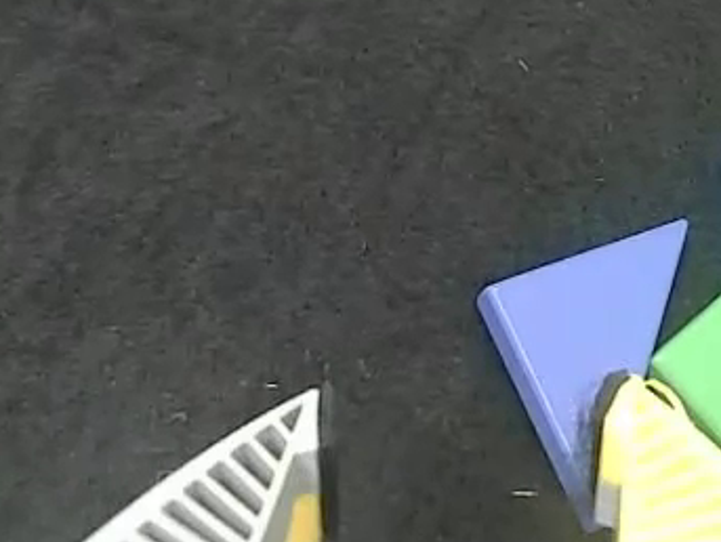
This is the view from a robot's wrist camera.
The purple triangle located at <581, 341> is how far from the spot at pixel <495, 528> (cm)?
3.8

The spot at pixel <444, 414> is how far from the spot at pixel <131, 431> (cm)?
5.7

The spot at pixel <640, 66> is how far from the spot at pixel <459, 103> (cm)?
4.5

